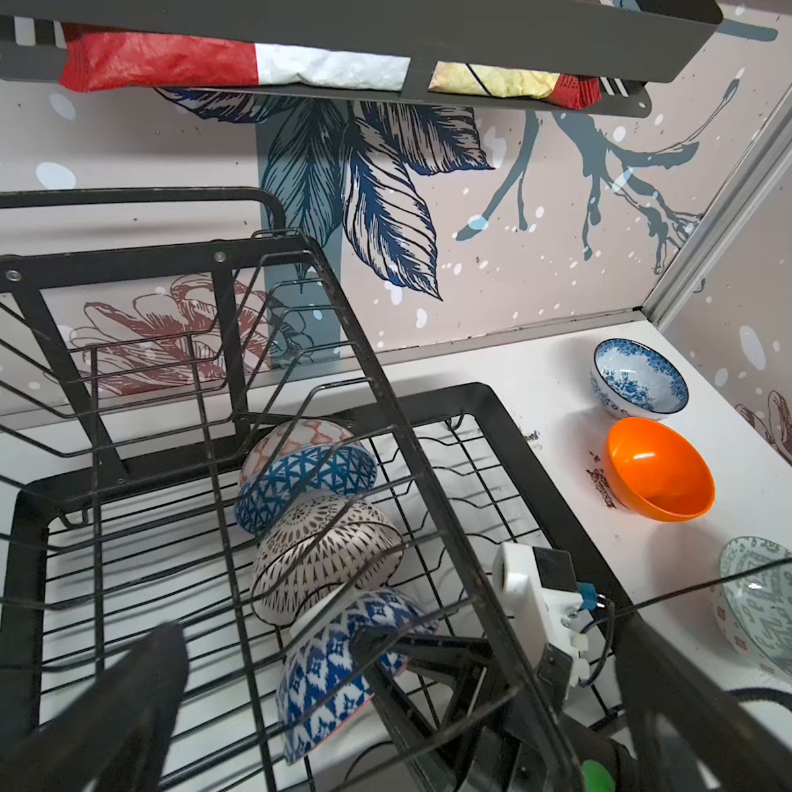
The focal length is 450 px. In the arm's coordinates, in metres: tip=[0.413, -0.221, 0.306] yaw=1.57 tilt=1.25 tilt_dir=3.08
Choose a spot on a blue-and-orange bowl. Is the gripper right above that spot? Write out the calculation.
Blue-and-orange bowl: at (334, 674)
Where the gripper would land: (317, 783)
Offset right in the picture: about -0.002 m
Offset up in the picture: about 0.034 m
Picture right, in the arm's axes = (cos(yaw), sin(yaw)) = (cos(1.57), sin(1.57)) = (0.001, 1.000)
Picture up, in the arm's axes = (-sin(yaw), cos(yaw)) = (-1.000, 0.001)
Move = offset right * picture right + offset up * picture up = -0.002 * (0.001, 1.000) + 0.034 * (-1.000, 0.001) = (-0.034, -0.002) m
Goal = tip + move = (0.413, -0.221) + (-0.034, -0.002) = (0.379, -0.223) m
Distance to move = sqrt((-0.034)^2 + (-0.002)^2) = 0.034 m
Lined up (within 0.02 m)? 0.034 >= 0.02, so no
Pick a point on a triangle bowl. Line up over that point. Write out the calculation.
Triangle bowl: at (308, 480)
Where the gripper would land: (317, 783)
Offset right in the picture: about -0.031 m
Offset up in the picture: about 0.147 m
Picture right, in the arm's axes = (cos(yaw), sin(yaw)) = (cos(1.57), sin(1.57)) = (0.001, 1.000)
Picture up, in the arm's axes = (-sin(yaw), cos(yaw)) = (-1.000, 0.001)
Move = offset right * picture right + offset up * picture up = -0.031 * (0.001, 1.000) + 0.147 * (-1.000, 0.001) = (-0.147, -0.031) m
Goal = tip + move = (0.413, -0.221) + (-0.147, -0.031) = (0.266, -0.252) m
Distance to move = sqrt((-0.147)^2 + (-0.031)^2) = 0.150 m
Lined up to begin with (within 0.02 m)? 0.150 >= 0.02, so no
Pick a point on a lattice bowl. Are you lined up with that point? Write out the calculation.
Lattice bowl: at (321, 555)
Where the gripper would land: (317, 783)
Offset right in the picture: about -0.015 m
Offset up in the picture: about 0.101 m
Picture right, in the arm's axes = (cos(yaw), sin(yaw)) = (cos(1.57), sin(1.57)) = (0.001, 1.000)
Picture up, in the arm's axes = (-sin(yaw), cos(yaw)) = (-1.000, 0.001)
Move = offset right * picture right + offset up * picture up = -0.015 * (0.001, 1.000) + 0.101 * (-1.000, 0.001) = (-0.101, -0.015) m
Goal = tip + move = (0.413, -0.221) + (-0.101, -0.015) = (0.312, -0.236) m
Distance to move = sqrt((-0.101)^2 + (-0.015)^2) = 0.102 m
Lined up (within 0.02 m)? 0.102 >= 0.02, so no
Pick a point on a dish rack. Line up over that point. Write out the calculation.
Dish rack: at (482, 401)
Where the gripper would land: (317, 783)
Offset right in the picture: about 0.139 m
Offset up in the picture: about 0.295 m
Picture right, in the arm's axes = (cos(yaw), sin(yaw)) = (cos(1.57), sin(1.57)) = (0.001, 1.000)
Picture up, in the arm's axes = (-sin(yaw), cos(yaw)) = (-1.000, 0.001)
Move = offset right * picture right + offset up * picture up = 0.139 * (0.001, 1.000) + 0.295 * (-1.000, 0.001) = (-0.295, 0.139) m
Goal = tip + move = (0.413, -0.221) + (-0.295, 0.139) = (0.118, -0.082) m
Distance to move = sqrt((-0.295)^2 + 0.139^2) = 0.326 m
Lined up to begin with (within 0.02 m)? 0.326 >= 0.02, so no
